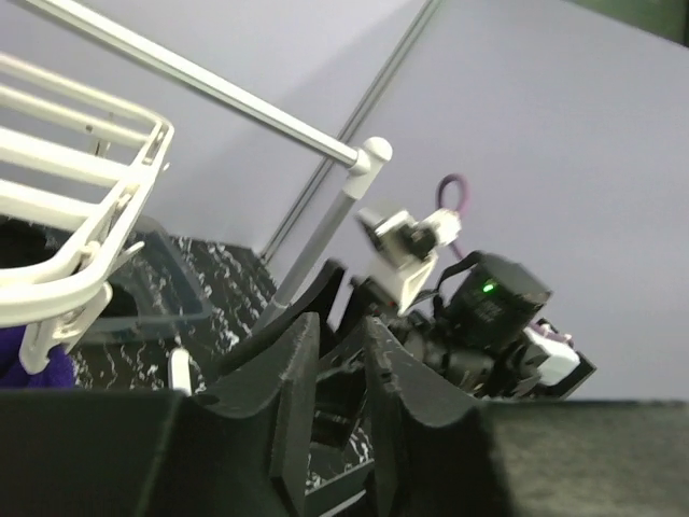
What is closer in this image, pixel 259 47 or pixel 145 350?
pixel 145 350

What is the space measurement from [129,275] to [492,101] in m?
0.88

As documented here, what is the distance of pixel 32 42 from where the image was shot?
67.4cm

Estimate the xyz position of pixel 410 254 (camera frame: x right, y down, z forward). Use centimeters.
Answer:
(4.4, -0.5, 28.6)

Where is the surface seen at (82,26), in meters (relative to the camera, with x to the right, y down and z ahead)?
(-0.175, -0.157, 0.276)

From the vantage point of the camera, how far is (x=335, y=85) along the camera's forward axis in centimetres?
107.7

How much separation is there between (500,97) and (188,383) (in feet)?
2.89

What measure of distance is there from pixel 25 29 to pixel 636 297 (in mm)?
1129

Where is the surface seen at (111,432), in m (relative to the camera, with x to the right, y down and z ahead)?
(-0.022, 0.016, 0.038)

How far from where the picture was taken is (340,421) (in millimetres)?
282

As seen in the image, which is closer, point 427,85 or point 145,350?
point 145,350

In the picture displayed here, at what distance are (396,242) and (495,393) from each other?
178 millimetres

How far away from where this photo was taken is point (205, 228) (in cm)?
114.3

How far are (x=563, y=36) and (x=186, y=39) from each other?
2.532ft

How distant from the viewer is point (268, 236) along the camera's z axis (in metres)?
1.31

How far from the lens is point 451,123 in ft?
3.32

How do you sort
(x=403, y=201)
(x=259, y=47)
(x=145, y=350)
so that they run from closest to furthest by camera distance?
(x=145, y=350) < (x=259, y=47) < (x=403, y=201)

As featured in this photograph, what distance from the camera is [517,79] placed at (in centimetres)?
92.6

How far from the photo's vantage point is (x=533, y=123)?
898 mm

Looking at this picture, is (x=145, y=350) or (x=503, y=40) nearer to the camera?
(x=145, y=350)

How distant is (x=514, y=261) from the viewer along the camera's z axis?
2.930 feet

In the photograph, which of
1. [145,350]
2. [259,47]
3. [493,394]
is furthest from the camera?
[259,47]

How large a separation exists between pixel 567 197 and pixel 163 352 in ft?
2.75
